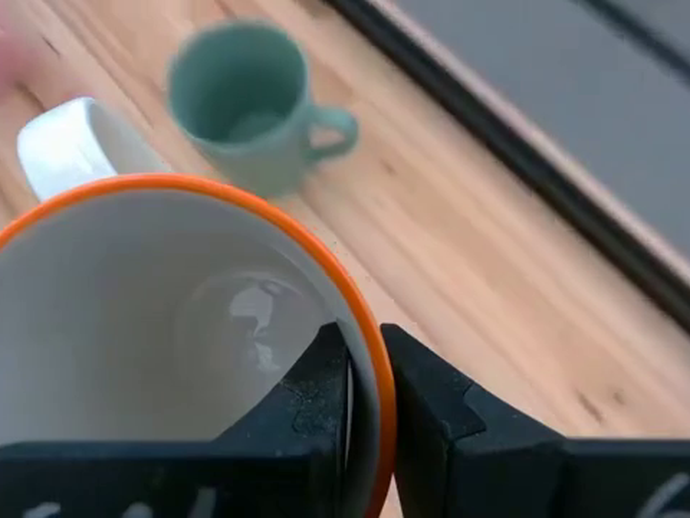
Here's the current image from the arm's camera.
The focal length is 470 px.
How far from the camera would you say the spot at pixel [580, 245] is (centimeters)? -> 34.9
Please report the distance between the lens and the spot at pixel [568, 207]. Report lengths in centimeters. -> 34.9
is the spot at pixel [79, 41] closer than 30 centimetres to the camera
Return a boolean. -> false
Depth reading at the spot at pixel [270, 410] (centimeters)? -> 6.5
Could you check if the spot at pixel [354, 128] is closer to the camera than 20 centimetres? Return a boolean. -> false
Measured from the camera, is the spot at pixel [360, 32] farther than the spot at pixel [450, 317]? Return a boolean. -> true
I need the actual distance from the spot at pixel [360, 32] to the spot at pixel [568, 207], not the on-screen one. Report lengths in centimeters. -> 22.1
